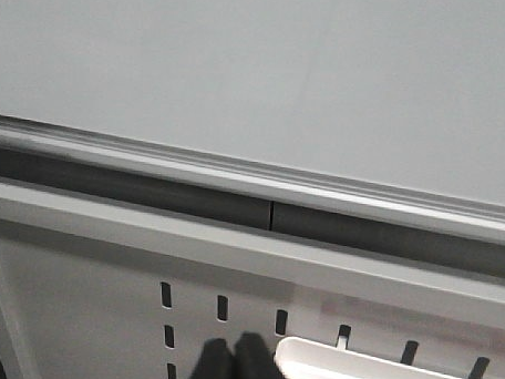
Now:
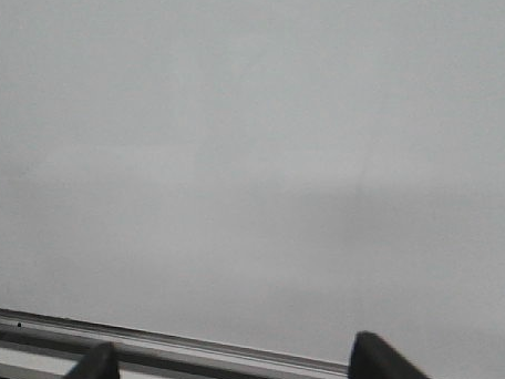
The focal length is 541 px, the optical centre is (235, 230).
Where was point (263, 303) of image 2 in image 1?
[194, 81]
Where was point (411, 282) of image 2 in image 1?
[357, 46]
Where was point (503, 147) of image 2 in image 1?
out of view
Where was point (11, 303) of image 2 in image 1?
out of view
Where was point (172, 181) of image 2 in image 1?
out of view
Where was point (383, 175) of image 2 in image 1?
out of view
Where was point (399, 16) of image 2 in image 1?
out of view
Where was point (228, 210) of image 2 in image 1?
out of view
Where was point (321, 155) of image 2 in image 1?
out of view
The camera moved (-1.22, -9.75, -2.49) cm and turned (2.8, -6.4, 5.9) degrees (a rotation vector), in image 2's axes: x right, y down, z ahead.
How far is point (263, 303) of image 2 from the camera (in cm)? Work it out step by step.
In image 1: (194, 81)
Lens distortion: small
With the camera's turn undone = (194, 81) rotated by (-2.8, 6.4, -5.9) degrees = (241, 111)
Parallax in y = 111 - 303 = -192 px
Pixels from centre = 111 - 230 = -119 px
Depth = (focal length * move down - pixels from centre * move ahead) / parallax = (541 * (-9.75) - (-119) * (-2.49)) / (-192) = (-5274.75 - 296.31) / (-192) = -5571.06 / (-192) = 29.0 cm
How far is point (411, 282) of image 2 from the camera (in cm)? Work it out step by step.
In image 1: (357, 46)
Lens distortion: small
With the camera's turn undone = (357, 46) rotated by (-2.8, 6.4, -5.9) degrees = (401, 55)
Parallax in y = 55 - 282 = -227 px
Pixels from centre = 55 - 230 = -175 px
Depth = (focal length * move down - pixels from centre * move ahead) / parallax = (541 * (-9.75) - (-175) * (-2.49)) / (-227) = (-5274.75 - 435.75) / (-227) = -5710.5 / (-227) = 25.2 cm
